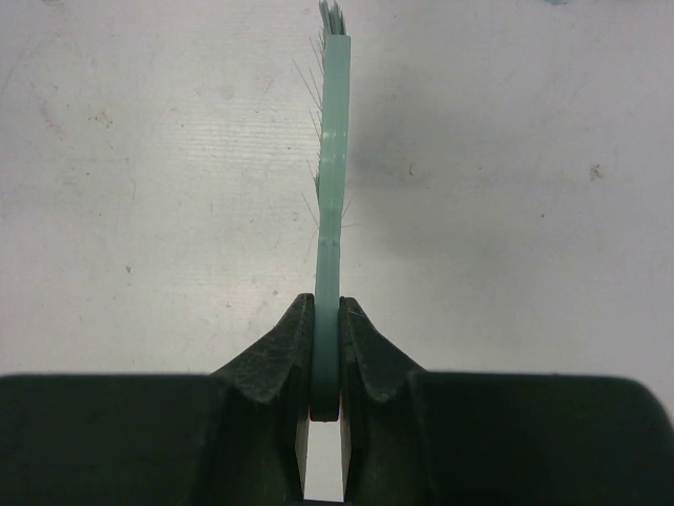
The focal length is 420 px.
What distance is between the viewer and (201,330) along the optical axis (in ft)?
1.210

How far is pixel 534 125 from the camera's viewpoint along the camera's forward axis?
0.318 meters

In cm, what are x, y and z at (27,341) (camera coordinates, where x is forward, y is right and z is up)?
(38.2, -28.6, -8.3)

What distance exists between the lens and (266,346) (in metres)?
0.095

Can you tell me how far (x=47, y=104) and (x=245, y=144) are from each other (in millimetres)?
169

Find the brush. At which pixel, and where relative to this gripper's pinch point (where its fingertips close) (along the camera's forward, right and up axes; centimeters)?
(334,190), offset (-1.0, 0.3, 3.9)

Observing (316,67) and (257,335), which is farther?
(257,335)

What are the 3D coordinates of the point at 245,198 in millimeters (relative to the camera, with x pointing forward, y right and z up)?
(344, -74, 44)

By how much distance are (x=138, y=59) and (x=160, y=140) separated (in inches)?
2.54

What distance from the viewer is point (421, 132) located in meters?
0.325

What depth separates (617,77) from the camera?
30.8 centimetres

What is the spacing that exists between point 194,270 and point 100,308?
9.7 cm

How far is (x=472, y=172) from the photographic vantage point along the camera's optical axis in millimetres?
328

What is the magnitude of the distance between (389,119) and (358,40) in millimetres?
63

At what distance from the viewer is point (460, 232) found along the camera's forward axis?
33.8cm

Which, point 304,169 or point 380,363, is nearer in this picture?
point 380,363

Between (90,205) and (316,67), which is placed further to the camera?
(90,205)

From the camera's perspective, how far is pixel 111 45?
32.7 centimetres
